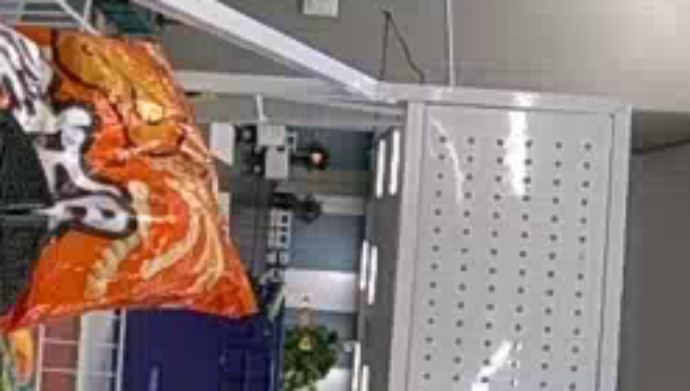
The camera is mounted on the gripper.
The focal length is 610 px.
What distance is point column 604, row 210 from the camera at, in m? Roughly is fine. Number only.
0.56
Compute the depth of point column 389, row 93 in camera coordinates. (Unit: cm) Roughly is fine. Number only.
55
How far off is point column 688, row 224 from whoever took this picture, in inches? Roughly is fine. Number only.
105
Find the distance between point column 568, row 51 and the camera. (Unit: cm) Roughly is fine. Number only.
222
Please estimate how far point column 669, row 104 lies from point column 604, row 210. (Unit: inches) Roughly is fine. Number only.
75
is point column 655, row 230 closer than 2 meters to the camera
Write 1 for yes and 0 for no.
0
